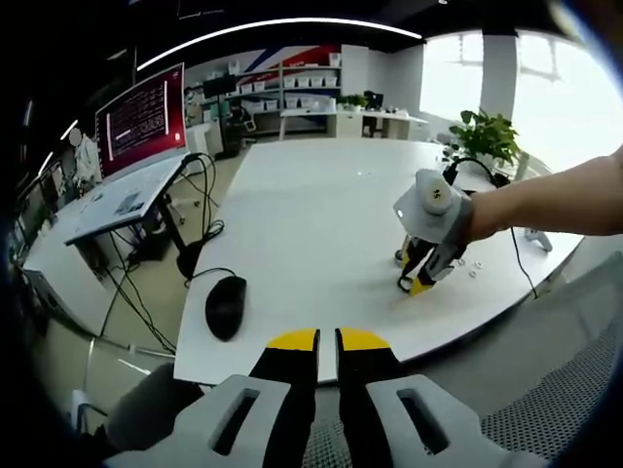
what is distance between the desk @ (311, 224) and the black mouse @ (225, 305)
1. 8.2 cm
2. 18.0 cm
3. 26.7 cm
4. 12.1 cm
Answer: 3
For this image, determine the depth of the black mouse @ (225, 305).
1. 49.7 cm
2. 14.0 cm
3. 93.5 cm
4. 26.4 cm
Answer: 4
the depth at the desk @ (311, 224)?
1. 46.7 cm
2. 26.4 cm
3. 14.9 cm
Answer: 1
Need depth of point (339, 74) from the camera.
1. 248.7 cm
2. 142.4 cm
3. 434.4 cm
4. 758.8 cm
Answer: 3
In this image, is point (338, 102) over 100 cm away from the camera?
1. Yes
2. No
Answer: 1
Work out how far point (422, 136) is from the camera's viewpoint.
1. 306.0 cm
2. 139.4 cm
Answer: 1
